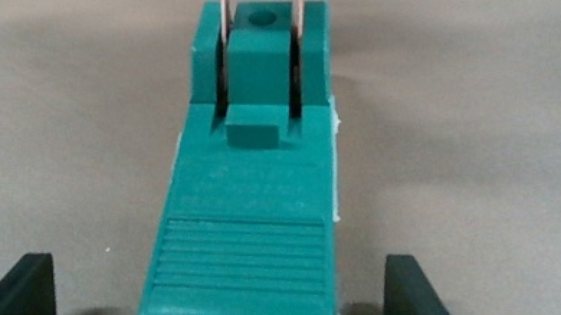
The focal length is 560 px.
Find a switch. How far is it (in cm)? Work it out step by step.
Position in the image: (246, 222)
Edges: (167, 195), (335, 195)
Size in the image = 335 - 167 = 168 px
Real size ≈ 4.3 cm
Distance = focal length · real size / size in the image = 560 · 4.3 / 168 = 14.3 cm
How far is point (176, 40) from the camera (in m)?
0.253
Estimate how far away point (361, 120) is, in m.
0.207
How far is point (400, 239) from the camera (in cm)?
16.7
